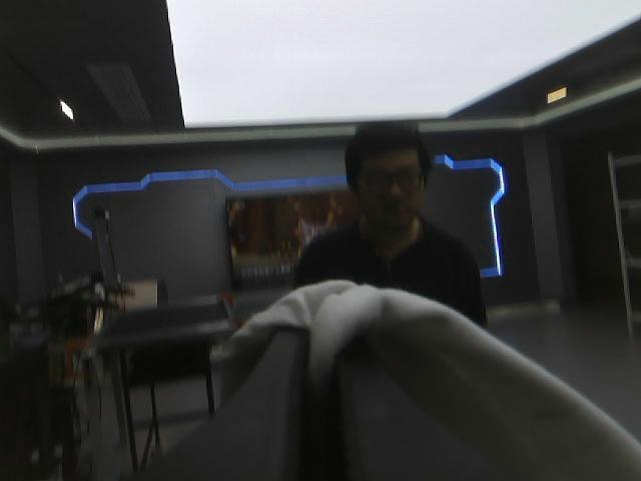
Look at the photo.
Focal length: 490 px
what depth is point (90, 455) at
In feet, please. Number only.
7.5
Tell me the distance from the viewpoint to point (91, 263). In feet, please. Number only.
14.1
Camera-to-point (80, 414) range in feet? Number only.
7.6
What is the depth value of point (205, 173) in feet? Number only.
14.8
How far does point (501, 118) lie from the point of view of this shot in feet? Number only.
15.3
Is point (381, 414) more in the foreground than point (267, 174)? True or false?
true
